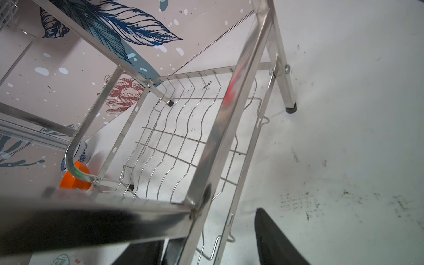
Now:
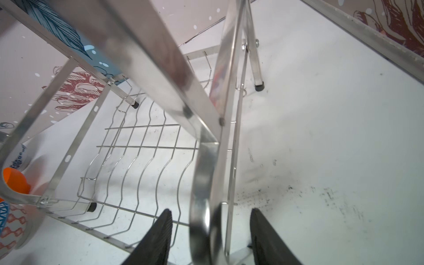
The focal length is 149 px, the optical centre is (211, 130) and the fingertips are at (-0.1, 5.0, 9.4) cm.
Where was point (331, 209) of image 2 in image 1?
[404, 220]
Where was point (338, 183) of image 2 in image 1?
[412, 191]
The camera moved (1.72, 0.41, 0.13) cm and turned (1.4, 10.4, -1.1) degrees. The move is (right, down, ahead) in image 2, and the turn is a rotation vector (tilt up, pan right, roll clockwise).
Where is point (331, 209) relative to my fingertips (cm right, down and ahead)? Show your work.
Match in image 1: (404, 220)
Lens distortion: small
Corrected for the turn = (404, 220) rotated by (-1.4, -10.4, 1.1) degrees = (345, 211)
Parallax in x = 345 − 331 = 14 px
Pixels from centre = 345 − 211 = 134 px
Depth = (focal length × move right − pixels from centre × move ahead) ÷ parallax = (149 × 1.72 − 134 × 0.13) ÷ 14 = (256.28 − 17.42) ÷ 14 = 238.86 ÷ 14 = 17.1 cm
Right of the camera ≈ 13.9 cm
Down from the camera ≈ 8.5 cm
From the fingertips = (right, down, depth) − fingertips = (13.9, 8.5, 17.1) − (-0.1, 5.0, 9.4) = (14.0, 3.5, 7.7) cm
Would closing now pinch that exact spot? no
